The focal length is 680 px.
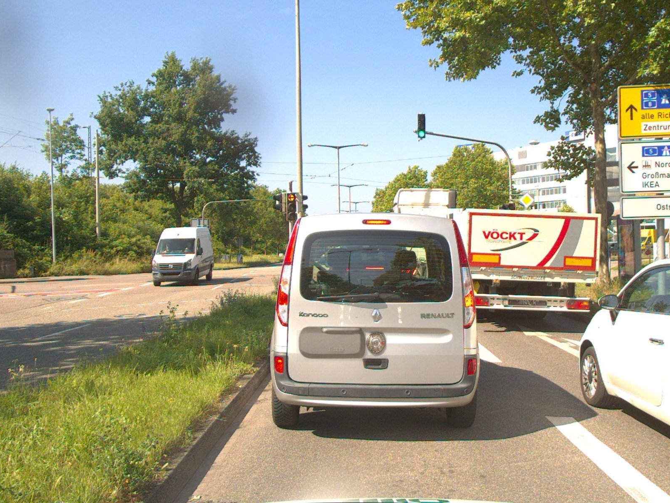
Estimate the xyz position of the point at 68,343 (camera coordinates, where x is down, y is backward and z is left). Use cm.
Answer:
(155, -1218, 472)

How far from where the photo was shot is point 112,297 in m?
25.5

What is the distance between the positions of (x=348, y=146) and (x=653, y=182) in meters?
45.8

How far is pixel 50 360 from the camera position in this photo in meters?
10.1

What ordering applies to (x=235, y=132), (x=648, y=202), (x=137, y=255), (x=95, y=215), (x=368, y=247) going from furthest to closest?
1. (x=235, y=132)
2. (x=95, y=215)
3. (x=137, y=255)
4. (x=648, y=202)
5. (x=368, y=247)

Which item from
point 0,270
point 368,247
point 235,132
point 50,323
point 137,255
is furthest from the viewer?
point 235,132

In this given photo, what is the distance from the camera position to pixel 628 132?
1527cm

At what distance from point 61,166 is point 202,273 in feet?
96.1

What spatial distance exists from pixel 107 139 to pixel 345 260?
2870 inches

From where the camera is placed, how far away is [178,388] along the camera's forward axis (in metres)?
5.73

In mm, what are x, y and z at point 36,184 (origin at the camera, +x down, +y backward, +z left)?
(-5417, -58035, 25174)

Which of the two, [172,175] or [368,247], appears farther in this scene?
[172,175]

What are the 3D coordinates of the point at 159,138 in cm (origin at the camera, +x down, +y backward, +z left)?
(-1176, -7455, 1914)

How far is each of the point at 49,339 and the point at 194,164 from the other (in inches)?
2549

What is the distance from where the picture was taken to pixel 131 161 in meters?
70.9

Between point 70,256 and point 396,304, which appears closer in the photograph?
point 396,304

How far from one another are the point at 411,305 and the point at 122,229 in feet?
163

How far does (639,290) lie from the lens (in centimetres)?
611

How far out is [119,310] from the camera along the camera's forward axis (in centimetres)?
1947

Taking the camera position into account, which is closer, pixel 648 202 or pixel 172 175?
pixel 648 202

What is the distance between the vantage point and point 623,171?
15.3m

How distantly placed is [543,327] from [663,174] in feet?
16.3

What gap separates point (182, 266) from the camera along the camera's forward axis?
102 ft
